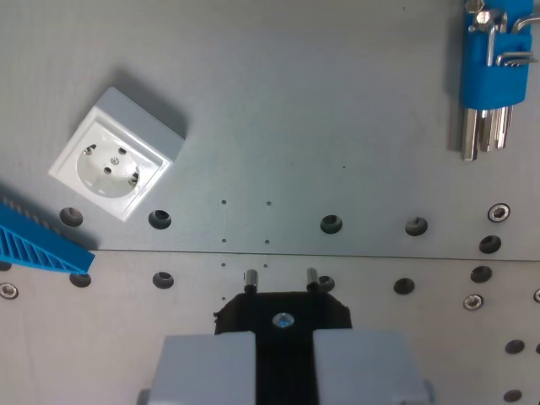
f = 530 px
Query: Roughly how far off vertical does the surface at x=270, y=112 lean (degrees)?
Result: 90°
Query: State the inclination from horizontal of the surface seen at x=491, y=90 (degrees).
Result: 6°
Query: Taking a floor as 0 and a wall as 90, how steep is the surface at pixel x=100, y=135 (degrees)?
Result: 3°
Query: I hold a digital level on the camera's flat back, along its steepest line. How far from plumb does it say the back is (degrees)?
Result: 63°
